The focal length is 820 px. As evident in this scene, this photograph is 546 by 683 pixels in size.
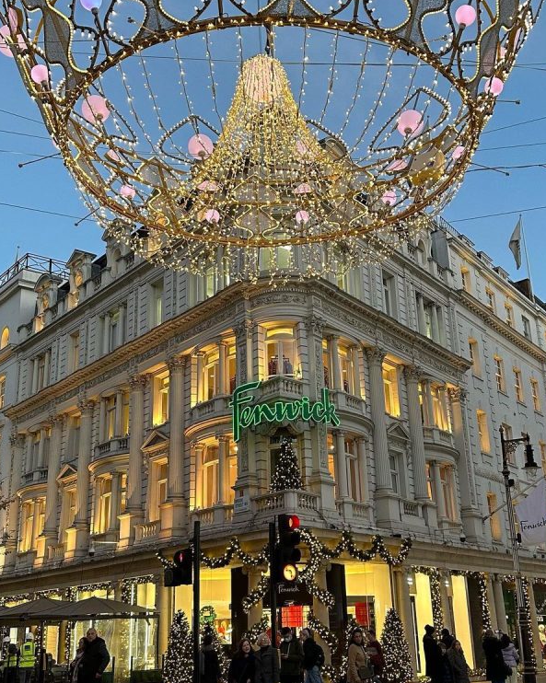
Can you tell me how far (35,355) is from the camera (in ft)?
135

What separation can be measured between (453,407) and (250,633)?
14.8 meters

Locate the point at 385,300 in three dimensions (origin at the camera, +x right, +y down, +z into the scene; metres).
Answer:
(4.46, -1.63, 32.67)

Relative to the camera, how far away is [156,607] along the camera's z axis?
28.3 meters

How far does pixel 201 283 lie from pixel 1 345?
18.3m

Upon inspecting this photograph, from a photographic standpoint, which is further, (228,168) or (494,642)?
(494,642)

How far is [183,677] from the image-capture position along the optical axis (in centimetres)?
2284

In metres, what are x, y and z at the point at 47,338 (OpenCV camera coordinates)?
(-11.02, -0.16, 40.46)

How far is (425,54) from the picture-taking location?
8.99 meters

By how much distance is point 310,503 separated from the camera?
82.4 feet

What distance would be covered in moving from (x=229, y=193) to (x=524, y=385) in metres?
32.1

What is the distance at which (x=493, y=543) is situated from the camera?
3386 centimetres

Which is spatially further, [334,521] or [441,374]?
[441,374]

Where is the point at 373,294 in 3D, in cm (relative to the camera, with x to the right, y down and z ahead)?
(387, -183, 3170)

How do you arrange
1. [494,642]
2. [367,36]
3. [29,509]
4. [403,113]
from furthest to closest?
[29,509] → [494,642] → [403,113] → [367,36]

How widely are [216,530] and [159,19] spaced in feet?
66.1

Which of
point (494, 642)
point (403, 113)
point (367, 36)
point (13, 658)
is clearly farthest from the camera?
point (13, 658)

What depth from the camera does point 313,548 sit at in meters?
24.2

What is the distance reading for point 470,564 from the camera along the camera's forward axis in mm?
31197

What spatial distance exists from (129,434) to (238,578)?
8.40 metres

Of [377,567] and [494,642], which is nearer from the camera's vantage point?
[494,642]

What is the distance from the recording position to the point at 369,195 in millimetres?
12809

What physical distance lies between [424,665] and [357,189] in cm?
2116
